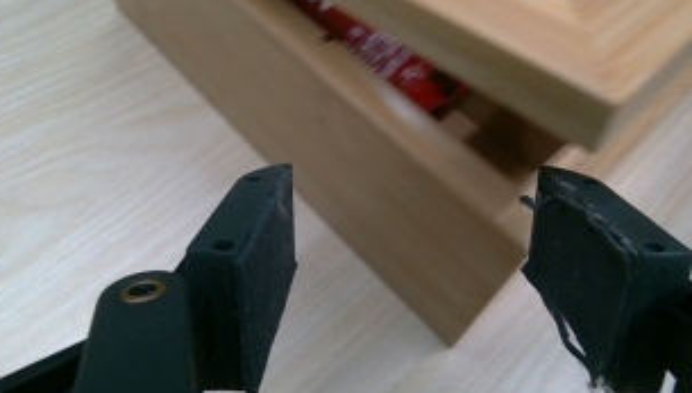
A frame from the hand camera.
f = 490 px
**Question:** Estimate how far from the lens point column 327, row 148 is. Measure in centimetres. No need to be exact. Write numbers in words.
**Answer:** sixteen centimetres

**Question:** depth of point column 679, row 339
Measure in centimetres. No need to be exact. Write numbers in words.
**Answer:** six centimetres

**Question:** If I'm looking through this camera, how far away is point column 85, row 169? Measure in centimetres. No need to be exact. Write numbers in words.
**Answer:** twenty centimetres

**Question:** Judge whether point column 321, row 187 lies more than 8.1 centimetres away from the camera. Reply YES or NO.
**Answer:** YES

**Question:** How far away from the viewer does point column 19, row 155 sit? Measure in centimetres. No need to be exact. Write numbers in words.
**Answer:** twenty centimetres

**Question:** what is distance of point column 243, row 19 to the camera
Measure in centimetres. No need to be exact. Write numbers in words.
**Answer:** fifteen centimetres

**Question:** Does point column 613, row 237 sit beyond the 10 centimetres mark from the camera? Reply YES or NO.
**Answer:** NO

